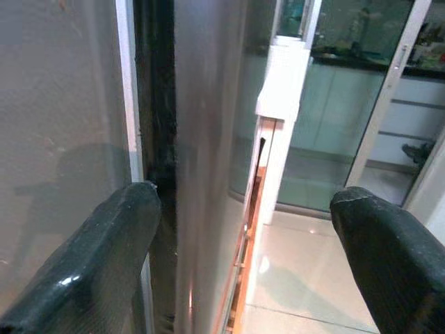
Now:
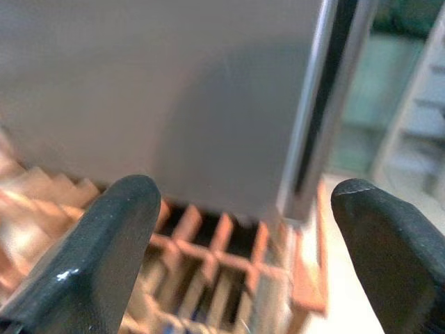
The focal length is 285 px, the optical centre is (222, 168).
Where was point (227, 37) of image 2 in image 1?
out of view
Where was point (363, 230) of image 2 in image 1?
on the gripper
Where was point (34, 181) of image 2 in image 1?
out of view
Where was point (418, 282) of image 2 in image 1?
on the gripper
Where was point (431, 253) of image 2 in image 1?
on the gripper
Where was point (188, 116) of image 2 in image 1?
out of view
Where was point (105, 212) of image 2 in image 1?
on the gripper
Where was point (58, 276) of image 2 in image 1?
on the gripper
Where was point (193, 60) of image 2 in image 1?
out of view
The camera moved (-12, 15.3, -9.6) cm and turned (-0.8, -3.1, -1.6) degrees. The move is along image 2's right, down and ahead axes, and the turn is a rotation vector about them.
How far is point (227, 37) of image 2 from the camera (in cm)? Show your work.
In image 1: out of view, so can't triangulate
Depth by eye: about 23.8 cm
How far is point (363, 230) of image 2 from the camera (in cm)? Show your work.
In image 1: it moves with the camera, so can't triangulate
Depth by eye: about 8.3 cm
